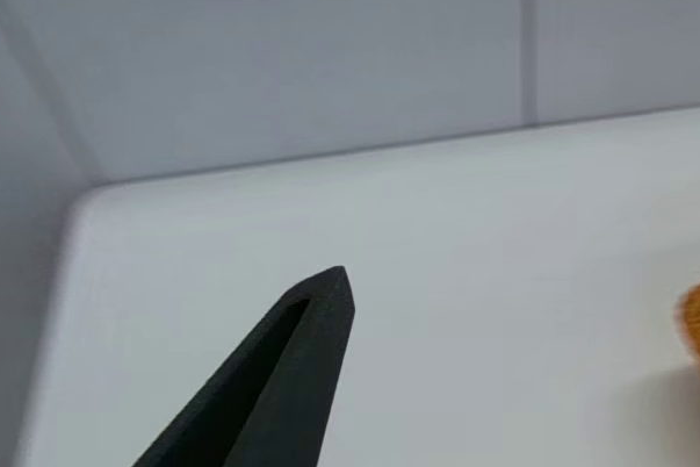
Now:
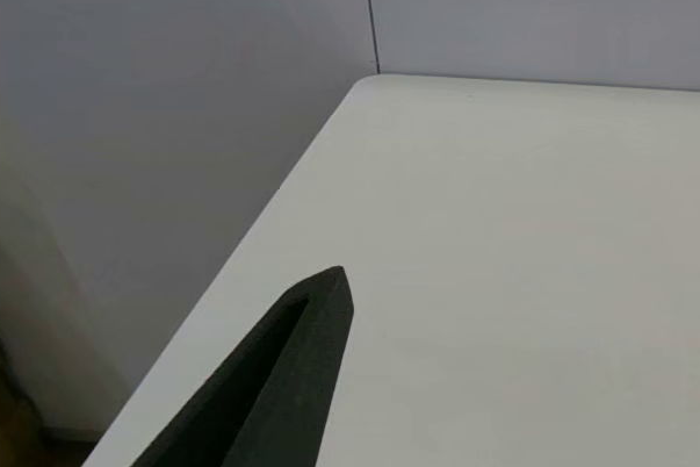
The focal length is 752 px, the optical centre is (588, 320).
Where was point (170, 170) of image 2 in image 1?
out of view
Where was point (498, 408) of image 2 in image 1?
out of view
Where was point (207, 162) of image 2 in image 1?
out of view
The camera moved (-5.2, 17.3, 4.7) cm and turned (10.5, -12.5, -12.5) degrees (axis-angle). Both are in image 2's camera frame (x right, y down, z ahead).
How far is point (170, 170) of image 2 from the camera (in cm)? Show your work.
Match in image 1: out of view, so can't triangulate
Estimated depth ≈ 73.4 cm
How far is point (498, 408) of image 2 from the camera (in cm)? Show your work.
Match in image 1: out of view, so can't triangulate
Estimated depth ≈ 38.3 cm
